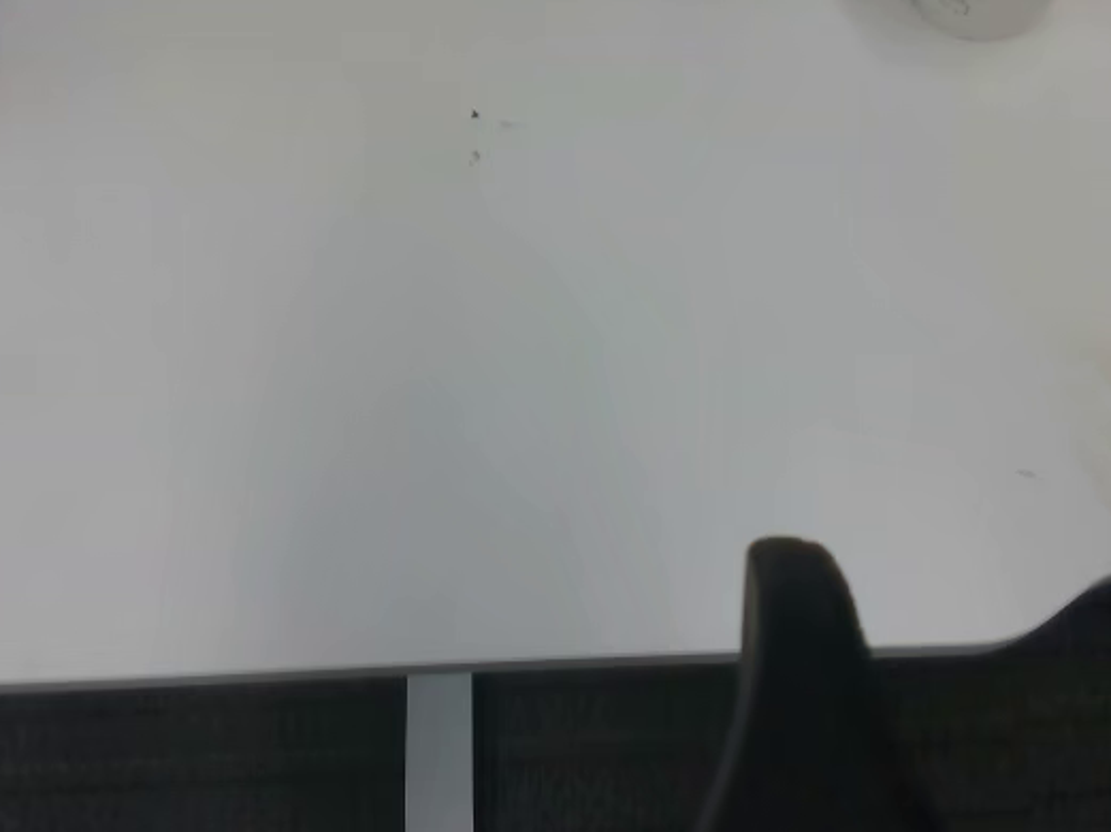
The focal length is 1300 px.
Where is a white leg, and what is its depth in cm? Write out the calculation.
Location: (440, 741)
Edge pixels: (406, 753), (472, 753)
Apparent size = 472 − 406 = 66 px
True size ≈ 6.5 cm
Distance from the camera = focal length × true size / apparent size = 1300 × 6.5 / 66 = 128.0 cm
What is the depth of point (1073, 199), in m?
0.541
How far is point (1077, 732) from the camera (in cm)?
128.4
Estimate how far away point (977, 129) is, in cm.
55.7
